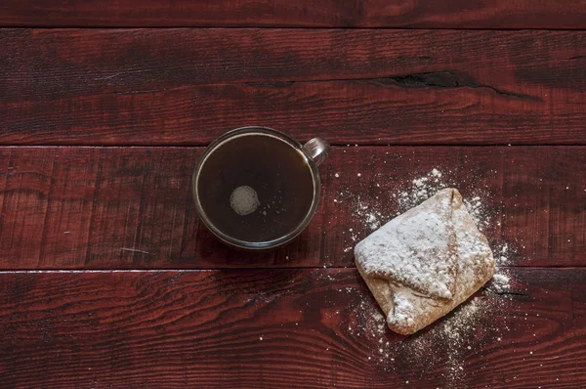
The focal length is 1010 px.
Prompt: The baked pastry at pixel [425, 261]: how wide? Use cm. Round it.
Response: About 9 cm.

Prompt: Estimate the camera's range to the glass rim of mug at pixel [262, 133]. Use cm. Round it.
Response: Its depth is about 72 cm.

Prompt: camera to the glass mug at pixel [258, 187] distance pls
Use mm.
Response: Close to 703 mm.

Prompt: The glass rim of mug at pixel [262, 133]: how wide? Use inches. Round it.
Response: roughly 4 in

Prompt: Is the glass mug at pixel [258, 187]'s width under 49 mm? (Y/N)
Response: N

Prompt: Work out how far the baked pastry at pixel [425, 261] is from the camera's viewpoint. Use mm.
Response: Roughly 708 mm.

